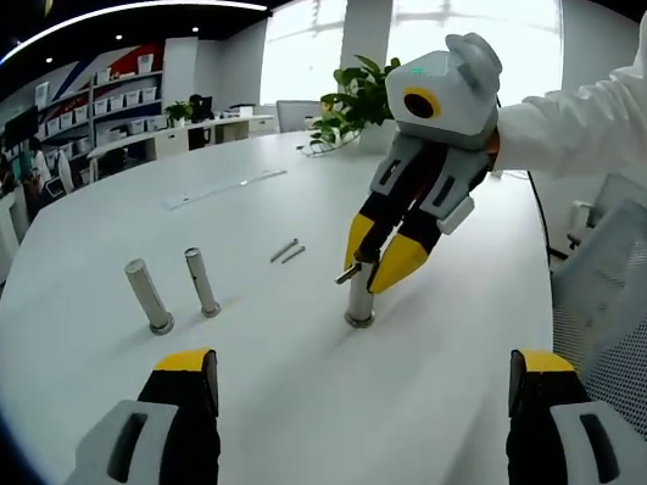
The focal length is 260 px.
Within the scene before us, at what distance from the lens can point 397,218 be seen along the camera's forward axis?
0.20m

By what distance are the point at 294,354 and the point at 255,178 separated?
0.46 meters

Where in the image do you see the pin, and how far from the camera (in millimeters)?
[360, 300], 196 millimeters

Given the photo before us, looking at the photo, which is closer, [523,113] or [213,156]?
[523,113]

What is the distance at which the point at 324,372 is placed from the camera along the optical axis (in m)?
0.17

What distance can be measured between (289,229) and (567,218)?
2.45m

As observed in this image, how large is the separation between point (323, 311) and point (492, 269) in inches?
8.64

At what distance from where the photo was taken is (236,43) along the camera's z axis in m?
3.83

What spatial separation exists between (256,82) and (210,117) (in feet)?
4.21

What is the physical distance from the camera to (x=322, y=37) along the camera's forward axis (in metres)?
2.65

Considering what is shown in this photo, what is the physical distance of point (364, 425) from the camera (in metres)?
0.13

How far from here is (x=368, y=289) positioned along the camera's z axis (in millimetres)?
187

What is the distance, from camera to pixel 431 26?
1712mm

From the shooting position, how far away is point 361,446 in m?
0.12

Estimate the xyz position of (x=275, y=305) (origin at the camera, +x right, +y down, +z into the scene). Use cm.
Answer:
(-4.4, 5.7, 22.8)

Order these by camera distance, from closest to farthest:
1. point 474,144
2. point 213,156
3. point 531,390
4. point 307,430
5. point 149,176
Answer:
1. point 531,390
2. point 307,430
3. point 474,144
4. point 149,176
5. point 213,156

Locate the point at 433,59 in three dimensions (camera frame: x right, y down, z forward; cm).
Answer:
(6.9, -12.5, 13.0)

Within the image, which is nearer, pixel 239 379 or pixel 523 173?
pixel 239 379
